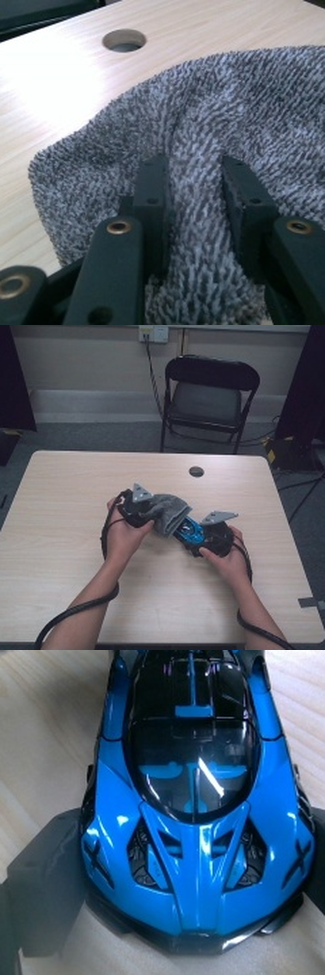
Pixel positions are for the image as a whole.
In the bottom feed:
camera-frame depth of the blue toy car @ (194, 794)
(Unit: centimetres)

7.5cm

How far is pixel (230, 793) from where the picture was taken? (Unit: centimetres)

7.6cm

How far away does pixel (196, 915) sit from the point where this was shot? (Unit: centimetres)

6.8cm

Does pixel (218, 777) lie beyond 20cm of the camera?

nope

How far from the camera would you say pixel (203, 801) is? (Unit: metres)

0.075m

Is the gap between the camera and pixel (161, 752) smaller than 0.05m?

nope

